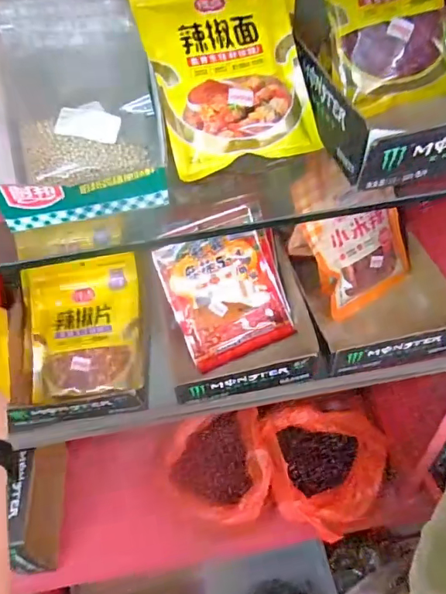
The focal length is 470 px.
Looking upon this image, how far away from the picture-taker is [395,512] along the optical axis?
0.852m

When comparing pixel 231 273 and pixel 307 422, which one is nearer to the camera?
pixel 231 273

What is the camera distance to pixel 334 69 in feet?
1.510

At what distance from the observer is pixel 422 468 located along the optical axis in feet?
2.751

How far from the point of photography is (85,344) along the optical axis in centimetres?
59.9

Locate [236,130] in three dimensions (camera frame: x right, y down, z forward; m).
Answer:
(0.012, -0.153, 0.434)

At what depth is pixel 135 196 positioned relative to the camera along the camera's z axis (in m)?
0.396

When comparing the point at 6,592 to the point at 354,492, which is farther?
the point at 354,492

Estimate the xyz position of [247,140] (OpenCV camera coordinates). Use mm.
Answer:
(23, -146, 440)

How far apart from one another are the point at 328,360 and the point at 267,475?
1.152 ft

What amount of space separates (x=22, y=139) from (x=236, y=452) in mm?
683

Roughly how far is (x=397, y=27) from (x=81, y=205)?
13.30 inches

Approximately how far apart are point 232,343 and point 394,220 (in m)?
0.277

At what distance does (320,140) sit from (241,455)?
637 mm

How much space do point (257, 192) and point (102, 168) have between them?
24.4 centimetres

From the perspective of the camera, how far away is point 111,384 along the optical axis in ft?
1.945

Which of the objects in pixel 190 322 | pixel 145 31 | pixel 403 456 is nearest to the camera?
pixel 145 31

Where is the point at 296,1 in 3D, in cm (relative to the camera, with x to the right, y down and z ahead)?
(7.1, -28.8, 46.1)

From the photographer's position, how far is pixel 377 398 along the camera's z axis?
0.894 meters

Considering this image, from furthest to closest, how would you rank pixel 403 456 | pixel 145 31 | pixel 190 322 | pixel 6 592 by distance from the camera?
pixel 403 456 → pixel 190 322 → pixel 145 31 → pixel 6 592

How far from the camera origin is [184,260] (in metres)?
0.625

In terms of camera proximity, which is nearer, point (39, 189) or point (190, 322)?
point (39, 189)

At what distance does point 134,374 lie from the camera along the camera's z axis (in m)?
0.607
